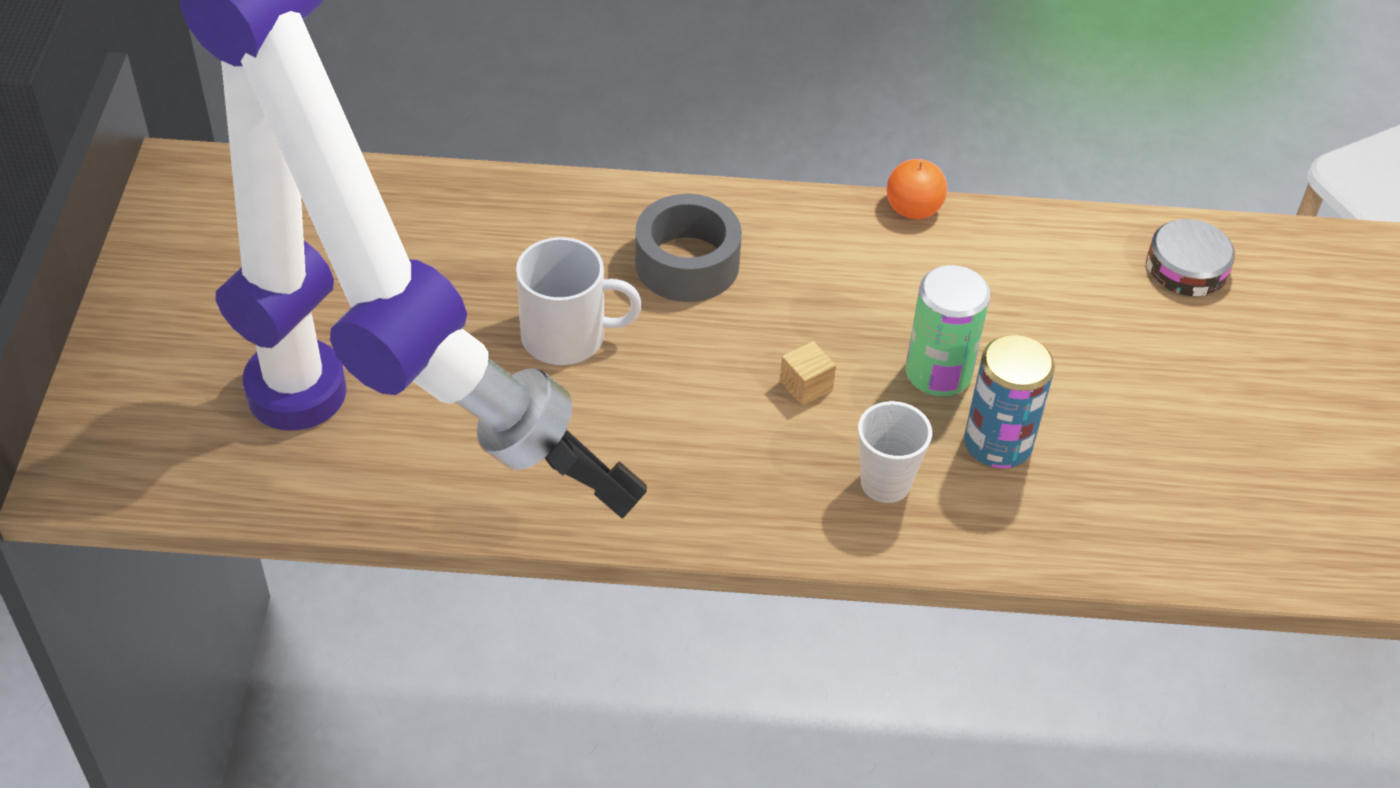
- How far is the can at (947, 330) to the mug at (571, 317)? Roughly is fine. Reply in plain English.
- The straight-line distance between the can at (947, 330) and the mug at (571, 317) is 0.4 m.
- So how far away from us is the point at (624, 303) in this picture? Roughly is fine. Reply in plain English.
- From where the picture was taken, the point at (624, 303) is about 1.9 m away.
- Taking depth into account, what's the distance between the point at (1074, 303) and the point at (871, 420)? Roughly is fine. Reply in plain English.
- A straight line from the point at (1074, 303) to the point at (871, 420) would be 0.3 m long.
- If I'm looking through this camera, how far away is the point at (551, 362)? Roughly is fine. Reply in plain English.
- Looking through the camera, the point at (551, 362) is about 1.8 m away.
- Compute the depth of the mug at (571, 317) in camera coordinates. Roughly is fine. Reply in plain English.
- The mug at (571, 317) sits 1.7 m from the camera.
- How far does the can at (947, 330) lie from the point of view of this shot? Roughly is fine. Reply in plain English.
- The depth of the can at (947, 330) is 1.7 m.
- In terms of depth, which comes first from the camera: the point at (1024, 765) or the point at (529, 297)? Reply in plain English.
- The point at (1024, 765) and the point at (529, 297) differ in depth, and the closer of them is the point at (529, 297).
